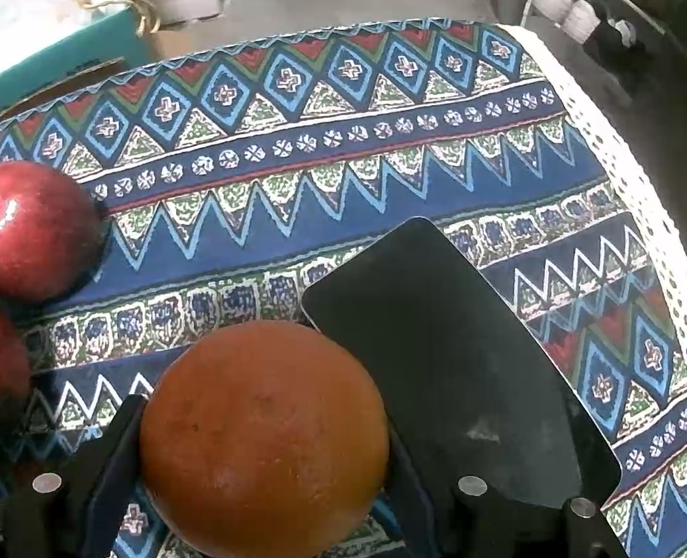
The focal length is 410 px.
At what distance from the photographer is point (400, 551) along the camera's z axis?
13.2 centimetres

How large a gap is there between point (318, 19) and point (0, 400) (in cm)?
108.7

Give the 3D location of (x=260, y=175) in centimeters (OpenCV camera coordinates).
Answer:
(-4.1, -5.3, 20.1)

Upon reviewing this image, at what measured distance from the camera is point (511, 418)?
150mm

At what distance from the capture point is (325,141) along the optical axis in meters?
0.210

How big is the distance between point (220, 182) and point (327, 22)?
941 millimetres

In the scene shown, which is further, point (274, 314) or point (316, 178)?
point (316, 178)

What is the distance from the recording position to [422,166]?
208mm

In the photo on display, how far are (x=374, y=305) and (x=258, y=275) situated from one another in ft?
0.178

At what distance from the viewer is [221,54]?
0.698ft

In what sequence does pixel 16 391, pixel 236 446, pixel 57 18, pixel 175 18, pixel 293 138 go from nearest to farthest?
pixel 236 446 → pixel 16 391 → pixel 293 138 → pixel 57 18 → pixel 175 18

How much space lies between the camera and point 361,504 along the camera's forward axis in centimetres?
8.5

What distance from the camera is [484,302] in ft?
0.560

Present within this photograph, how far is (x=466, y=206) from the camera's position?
0.649 feet

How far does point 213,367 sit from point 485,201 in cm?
16.3

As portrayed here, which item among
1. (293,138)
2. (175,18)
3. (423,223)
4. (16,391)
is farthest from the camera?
(175,18)

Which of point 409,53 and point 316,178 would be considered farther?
point 409,53

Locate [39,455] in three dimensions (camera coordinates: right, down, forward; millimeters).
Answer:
(-133, 80, 133)

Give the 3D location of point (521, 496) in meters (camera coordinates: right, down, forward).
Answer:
(0.076, 0.083, 0.136)

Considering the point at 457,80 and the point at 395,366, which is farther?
the point at 457,80

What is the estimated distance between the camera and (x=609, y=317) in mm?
171

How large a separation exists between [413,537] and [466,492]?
0.59 inches

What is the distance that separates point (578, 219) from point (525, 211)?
0.101 ft
